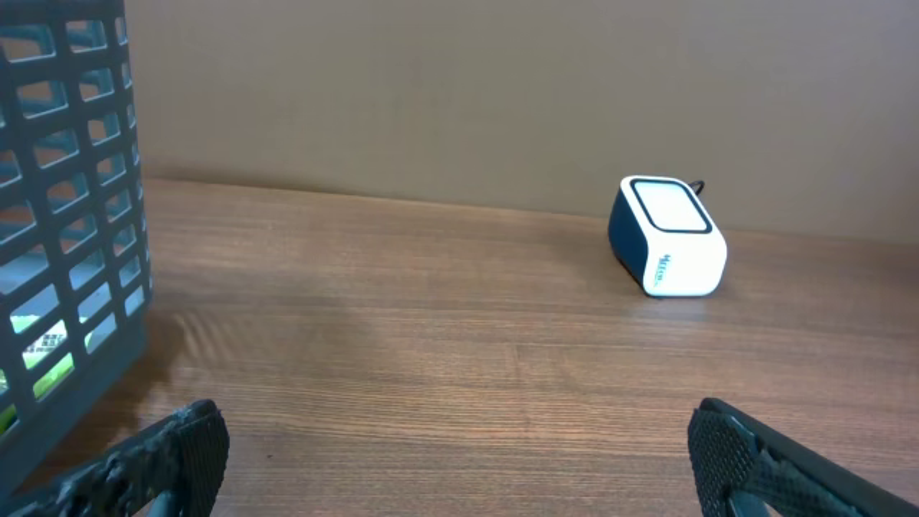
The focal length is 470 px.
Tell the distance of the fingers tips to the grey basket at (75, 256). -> Close to 26.2 centimeters.
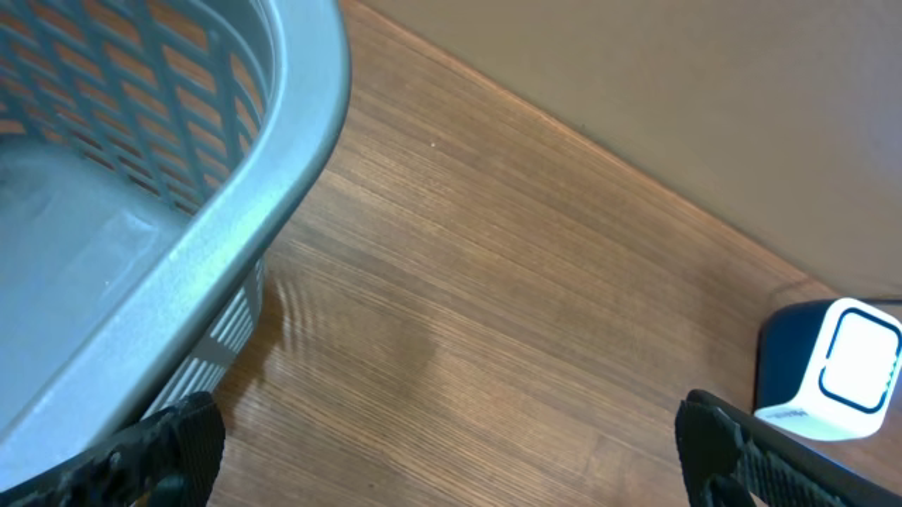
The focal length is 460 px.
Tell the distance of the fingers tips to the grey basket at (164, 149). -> Close to 26.1 centimeters.
